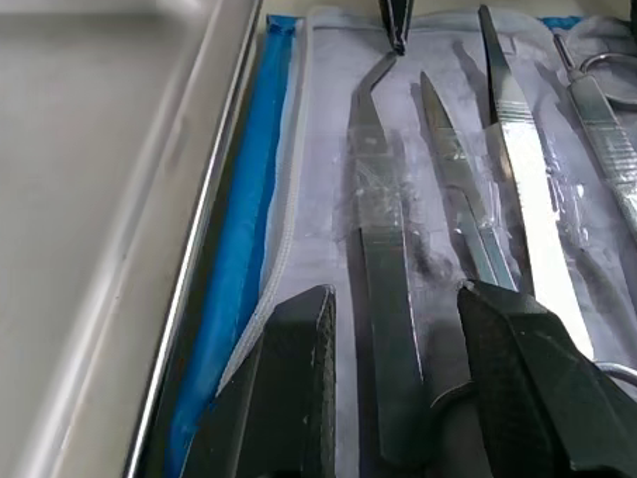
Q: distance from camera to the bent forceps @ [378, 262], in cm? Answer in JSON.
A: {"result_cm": 11.7}
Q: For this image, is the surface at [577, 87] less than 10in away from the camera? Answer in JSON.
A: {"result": true}
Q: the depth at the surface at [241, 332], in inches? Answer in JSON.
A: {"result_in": 4.3}
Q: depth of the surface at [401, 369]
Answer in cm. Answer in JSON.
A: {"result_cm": 10.2}
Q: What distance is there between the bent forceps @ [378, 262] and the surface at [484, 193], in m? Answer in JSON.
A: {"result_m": 0.032}
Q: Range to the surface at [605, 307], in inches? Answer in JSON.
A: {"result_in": 4.2}
